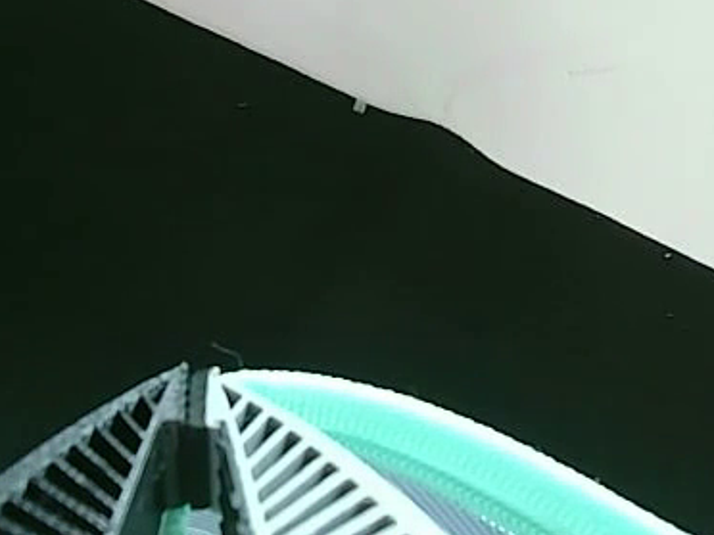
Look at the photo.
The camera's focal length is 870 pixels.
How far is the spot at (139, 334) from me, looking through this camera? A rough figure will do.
0.38 meters
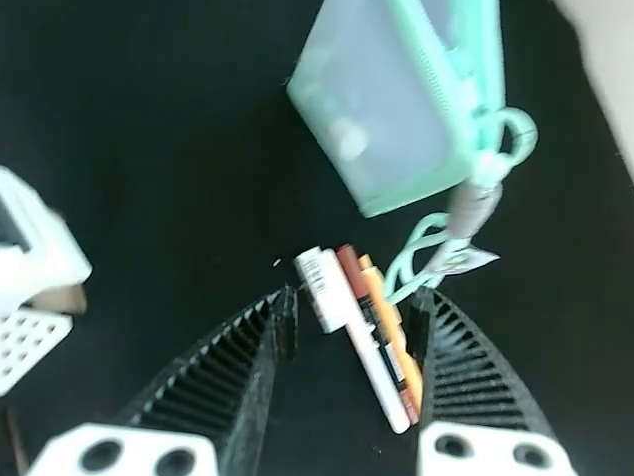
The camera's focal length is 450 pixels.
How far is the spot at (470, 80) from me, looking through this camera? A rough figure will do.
0.21 meters
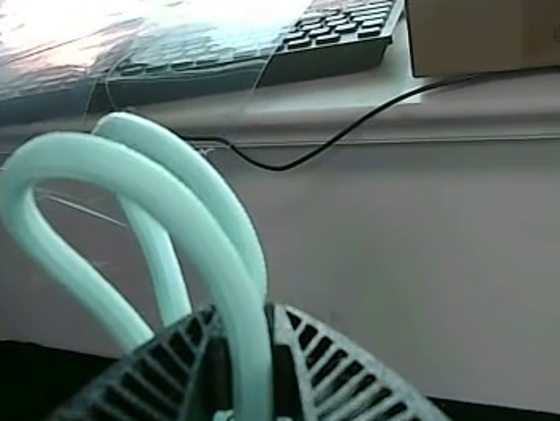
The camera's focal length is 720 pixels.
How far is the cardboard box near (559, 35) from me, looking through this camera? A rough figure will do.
0.38 meters
